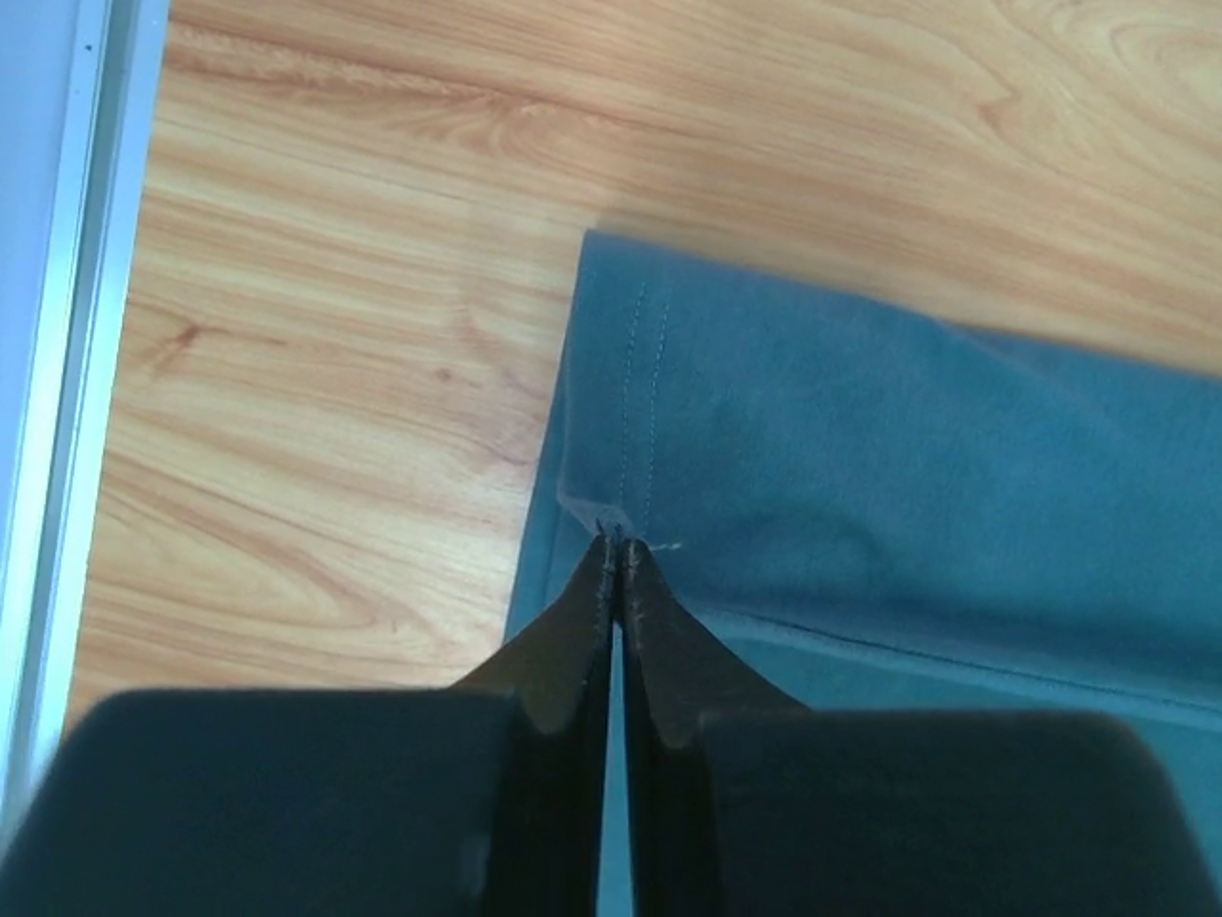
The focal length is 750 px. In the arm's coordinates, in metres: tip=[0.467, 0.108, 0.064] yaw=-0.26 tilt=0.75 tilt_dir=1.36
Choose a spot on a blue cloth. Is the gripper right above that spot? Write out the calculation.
Blue cloth: pixel (913, 511)
Going straight down, the gripper lands at: (627, 522)
Error right in the picture: about 0.075 m
Error up in the picture: about 0.003 m
Picture right, in the arm's axes = (cos(yaw), sin(yaw)) = (cos(-0.26), sin(-0.26)) = (0.966, -0.257)
Picture up, in the arm's axes = (-sin(yaw), cos(yaw)) = (0.257, 0.966)
Move = error right * picture right + error up * picture up = 0.075 * (0.966, -0.257) + 0.003 * (0.257, 0.966) = (0.073, -0.016) m
New position = tip + move = (0.467, 0.108) + (0.073, -0.016) = (0.540, 0.092) m
Length of the move = sqrt(0.073^2 + (-0.016)^2) = 0.075 m
Lined up (within 0.02 m)? 0.075 >= 0.02, so no
